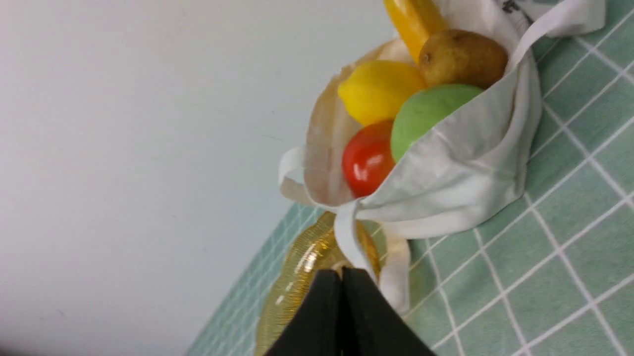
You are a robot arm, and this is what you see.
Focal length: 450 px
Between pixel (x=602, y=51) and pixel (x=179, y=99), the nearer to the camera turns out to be pixel (x=602, y=51).
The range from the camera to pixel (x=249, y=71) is 62 centimeters.
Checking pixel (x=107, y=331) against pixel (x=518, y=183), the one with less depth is pixel (x=518, y=183).
